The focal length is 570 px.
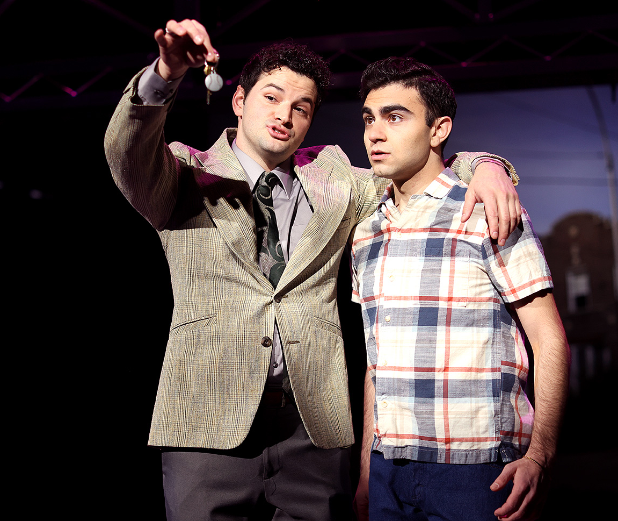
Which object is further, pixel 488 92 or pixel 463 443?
pixel 488 92

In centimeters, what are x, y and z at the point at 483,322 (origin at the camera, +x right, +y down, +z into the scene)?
(46, 16, 149)

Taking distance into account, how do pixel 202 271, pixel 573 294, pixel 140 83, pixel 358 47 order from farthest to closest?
pixel 573 294 > pixel 358 47 > pixel 202 271 > pixel 140 83

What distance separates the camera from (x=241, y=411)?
1.56 meters

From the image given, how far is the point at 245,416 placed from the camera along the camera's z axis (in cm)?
156

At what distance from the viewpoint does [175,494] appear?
160 cm

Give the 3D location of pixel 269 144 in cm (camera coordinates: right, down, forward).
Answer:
(-12, -35, 173)

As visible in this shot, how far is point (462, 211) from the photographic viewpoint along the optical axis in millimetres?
1559

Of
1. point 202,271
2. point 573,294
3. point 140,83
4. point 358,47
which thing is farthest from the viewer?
point 573,294

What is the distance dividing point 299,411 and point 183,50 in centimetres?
100

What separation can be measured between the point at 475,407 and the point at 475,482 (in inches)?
7.1

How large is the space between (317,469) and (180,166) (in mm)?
983

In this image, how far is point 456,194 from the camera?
1.63 m

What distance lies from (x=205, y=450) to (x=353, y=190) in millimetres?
942

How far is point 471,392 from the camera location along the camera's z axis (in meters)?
1.46

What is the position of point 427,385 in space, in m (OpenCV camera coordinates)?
(0.31, 0.33, 1.49)

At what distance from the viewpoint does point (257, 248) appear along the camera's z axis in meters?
1.70

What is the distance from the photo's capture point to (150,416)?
9.04ft

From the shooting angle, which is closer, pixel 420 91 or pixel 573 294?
pixel 420 91

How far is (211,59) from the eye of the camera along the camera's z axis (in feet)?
4.20

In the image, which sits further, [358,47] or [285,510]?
[358,47]

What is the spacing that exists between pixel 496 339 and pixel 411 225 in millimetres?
393

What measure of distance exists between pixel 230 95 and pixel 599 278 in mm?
17155
